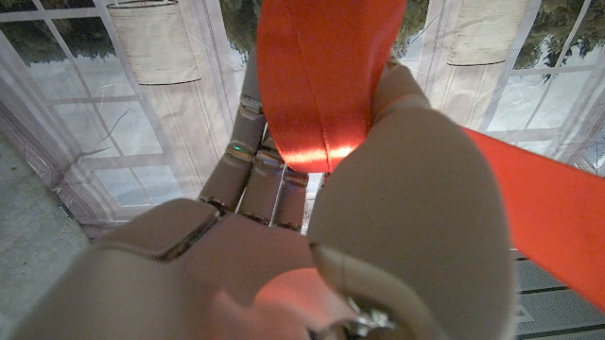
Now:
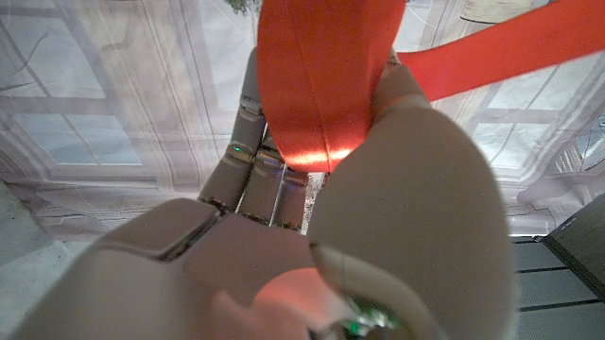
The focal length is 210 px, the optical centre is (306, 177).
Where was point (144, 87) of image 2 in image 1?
[192, 142]
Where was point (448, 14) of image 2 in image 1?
[436, 62]
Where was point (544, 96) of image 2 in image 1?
[539, 117]
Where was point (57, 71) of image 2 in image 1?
[129, 136]
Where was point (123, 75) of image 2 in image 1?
[177, 134]
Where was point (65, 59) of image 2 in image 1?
[137, 127]
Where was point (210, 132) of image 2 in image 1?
hidden
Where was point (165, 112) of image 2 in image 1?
[207, 159]
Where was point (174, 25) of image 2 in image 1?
[217, 96]
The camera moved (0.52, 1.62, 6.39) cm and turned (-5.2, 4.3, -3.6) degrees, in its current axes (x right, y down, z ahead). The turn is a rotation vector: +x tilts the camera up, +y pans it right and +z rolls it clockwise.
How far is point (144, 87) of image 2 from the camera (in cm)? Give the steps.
Same point in image 1: (192, 142)
Lens distortion: small, but non-square pixels can throw off triangulation
Depth by eye ≈ 36.2 cm
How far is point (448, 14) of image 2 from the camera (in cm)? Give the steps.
Same point in image 1: (436, 62)
Lens distortion: small, but non-square pixels can throw off triangulation
Depth by eye ≈ 32.9 cm
